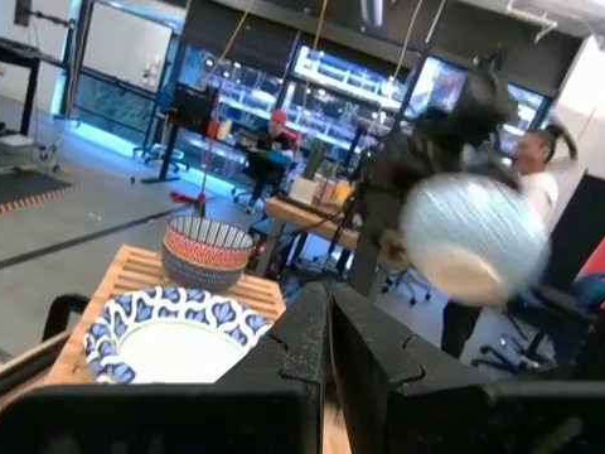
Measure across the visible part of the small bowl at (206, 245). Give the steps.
Physical span: about 11.2 cm
Edge pixels: (163, 245), (246, 263)
Span in the image = sqrt((246 - 163)^2 + (263 - 245)^2) = 85 px
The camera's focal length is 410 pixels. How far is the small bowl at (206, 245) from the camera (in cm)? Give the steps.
Depth = focal length * physical span / span in the image = 410 * 11.2 / 85 = 54.0 cm
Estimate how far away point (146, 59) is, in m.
5.210
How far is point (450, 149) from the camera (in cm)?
44.7
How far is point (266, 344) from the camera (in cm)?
7.1
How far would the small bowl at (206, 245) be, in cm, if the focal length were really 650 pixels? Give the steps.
Depth = focal length * physical span / span in the image = 650 * 11.2 / 85 = 85.6 cm
